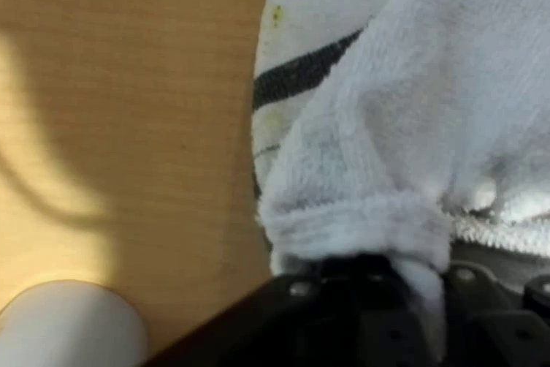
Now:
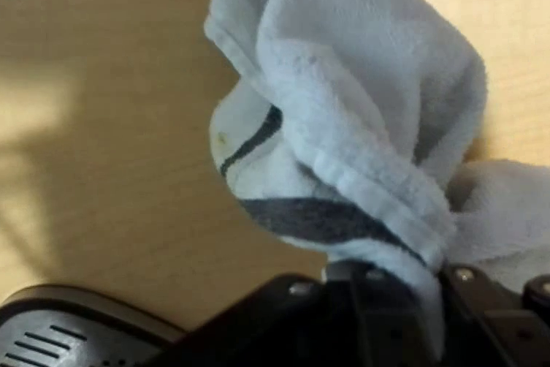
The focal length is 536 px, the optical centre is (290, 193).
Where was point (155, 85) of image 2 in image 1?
out of view
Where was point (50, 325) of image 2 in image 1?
out of view
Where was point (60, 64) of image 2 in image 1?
out of view
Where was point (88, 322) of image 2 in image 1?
out of view
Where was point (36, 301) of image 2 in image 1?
out of view
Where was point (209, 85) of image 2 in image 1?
out of view
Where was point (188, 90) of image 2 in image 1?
out of view
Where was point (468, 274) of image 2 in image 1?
on the gripper
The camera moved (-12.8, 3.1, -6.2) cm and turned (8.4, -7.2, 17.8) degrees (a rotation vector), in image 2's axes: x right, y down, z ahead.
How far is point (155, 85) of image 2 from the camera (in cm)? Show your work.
Same point in image 1: out of view, so can't triangulate
Estimated depth: about 27.2 cm
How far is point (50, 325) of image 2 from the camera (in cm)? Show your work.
Same point in image 1: out of view, so can't triangulate
Estimated depth: about 28.2 cm
